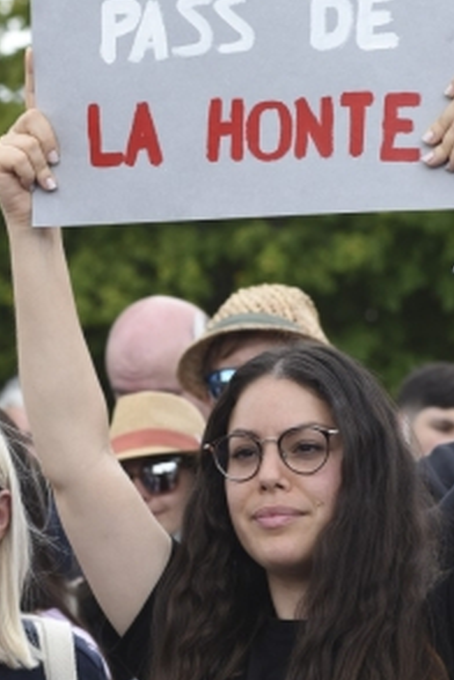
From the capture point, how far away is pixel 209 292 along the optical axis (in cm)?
2278

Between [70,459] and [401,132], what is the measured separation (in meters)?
0.83

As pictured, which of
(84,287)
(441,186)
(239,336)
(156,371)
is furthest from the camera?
(84,287)

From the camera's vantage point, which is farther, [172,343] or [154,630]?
[172,343]

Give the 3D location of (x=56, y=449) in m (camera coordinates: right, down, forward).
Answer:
(-0.30, 0.19, 3.58)

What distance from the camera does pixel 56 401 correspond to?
3603 mm

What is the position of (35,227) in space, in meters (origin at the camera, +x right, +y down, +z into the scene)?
(-0.34, -0.20, 3.58)

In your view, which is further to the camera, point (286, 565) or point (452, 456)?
point (452, 456)

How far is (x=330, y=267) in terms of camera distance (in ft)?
70.8

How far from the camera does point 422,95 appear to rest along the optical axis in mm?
3301

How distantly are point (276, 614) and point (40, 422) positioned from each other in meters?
0.54

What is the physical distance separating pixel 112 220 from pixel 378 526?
69cm

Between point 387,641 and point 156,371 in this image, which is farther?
point 156,371

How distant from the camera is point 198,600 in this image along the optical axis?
3.47 m

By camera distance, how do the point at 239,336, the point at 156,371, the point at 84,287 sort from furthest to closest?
the point at 84,287, the point at 156,371, the point at 239,336

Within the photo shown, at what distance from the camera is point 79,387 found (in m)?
3.61

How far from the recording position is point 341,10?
3.42 meters

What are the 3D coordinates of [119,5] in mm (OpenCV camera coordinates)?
(-190, -591, 3535)

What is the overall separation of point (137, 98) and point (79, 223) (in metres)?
0.26

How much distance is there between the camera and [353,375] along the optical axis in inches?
136

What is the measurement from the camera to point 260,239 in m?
21.9

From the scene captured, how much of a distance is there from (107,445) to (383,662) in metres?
0.70

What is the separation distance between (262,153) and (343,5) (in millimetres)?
290
